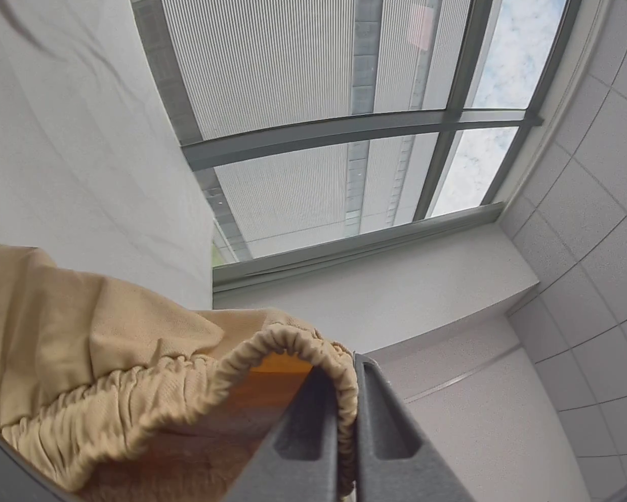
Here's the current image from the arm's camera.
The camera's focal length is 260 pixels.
(1) What's the z-distance of the surface at (369, 339) from the camera, in meters?
Solution: 1.91 m
(2) What's the z-distance of the surface at (496, 426) from the camera, in meters?
Solution: 2.01 m
(3) What's the z-distance of the surface at (353, 246) from the camera, in meters?
Solution: 2.08 m
(4) What's the z-distance of the surface at (279, 114) from the camera, in meters?
Solution: 1.28 m
(5) What's the z-distance of the surface at (122, 221) from the camera, in meters?
Solution: 0.62 m
(6) What's the z-distance of the surface at (299, 133) from the camera, in meters?
Solution: 1.33 m
